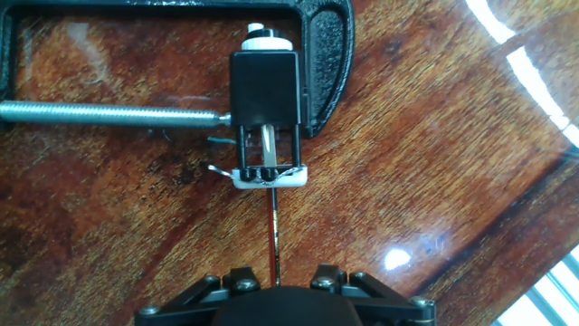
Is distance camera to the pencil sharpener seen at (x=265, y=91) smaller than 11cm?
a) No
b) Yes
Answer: a)
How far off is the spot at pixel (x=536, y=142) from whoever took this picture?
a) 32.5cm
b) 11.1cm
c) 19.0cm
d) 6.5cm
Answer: a)
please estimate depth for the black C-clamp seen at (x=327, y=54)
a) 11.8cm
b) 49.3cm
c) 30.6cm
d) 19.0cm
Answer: c)
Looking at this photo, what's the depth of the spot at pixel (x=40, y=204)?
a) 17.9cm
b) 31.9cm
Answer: b)
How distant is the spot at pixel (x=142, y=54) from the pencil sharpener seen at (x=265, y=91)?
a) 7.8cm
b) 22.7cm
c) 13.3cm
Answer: c)
